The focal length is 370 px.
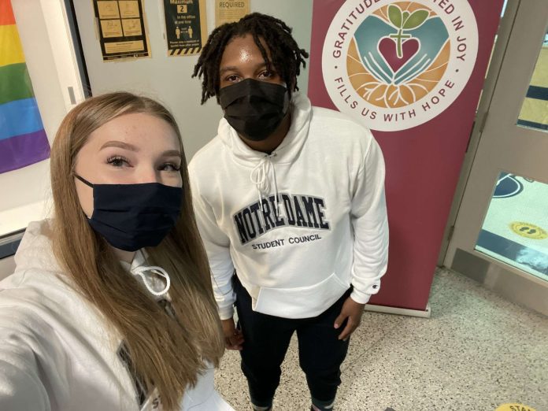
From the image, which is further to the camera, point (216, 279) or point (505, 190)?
point (505, 190)

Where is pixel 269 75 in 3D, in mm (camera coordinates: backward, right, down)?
(-932, -11, -328)

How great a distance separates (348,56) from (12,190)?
1570 millimetres

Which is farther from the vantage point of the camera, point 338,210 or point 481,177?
point 481,177

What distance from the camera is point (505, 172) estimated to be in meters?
2.10

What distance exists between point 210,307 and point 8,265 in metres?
1.18

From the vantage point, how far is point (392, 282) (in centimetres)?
203

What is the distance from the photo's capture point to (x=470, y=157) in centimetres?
221

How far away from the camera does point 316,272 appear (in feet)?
3.51

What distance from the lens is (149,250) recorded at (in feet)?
2.65

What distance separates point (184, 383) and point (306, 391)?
3.56ft

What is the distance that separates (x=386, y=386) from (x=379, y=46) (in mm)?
1514

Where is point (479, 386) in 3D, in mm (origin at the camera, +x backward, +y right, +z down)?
(-1725, 962, 848)

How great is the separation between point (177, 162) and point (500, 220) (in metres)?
2.23

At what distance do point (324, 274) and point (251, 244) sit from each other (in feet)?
0.78

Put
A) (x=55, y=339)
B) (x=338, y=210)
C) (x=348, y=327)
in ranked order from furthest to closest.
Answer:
1. (x=348, y=327)
2. (x=338, y=210)
3. (x=55, y=339)

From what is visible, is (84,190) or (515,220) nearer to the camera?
(84,190)

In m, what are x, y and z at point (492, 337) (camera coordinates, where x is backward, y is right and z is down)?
(-1.99, 1.18, 0.72)

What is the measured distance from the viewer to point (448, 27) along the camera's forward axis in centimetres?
139

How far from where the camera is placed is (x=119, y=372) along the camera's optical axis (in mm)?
673

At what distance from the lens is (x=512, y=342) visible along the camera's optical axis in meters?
1.97

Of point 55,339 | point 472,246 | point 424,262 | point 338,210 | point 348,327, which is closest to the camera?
point 55,339

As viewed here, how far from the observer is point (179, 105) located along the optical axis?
6.50ft
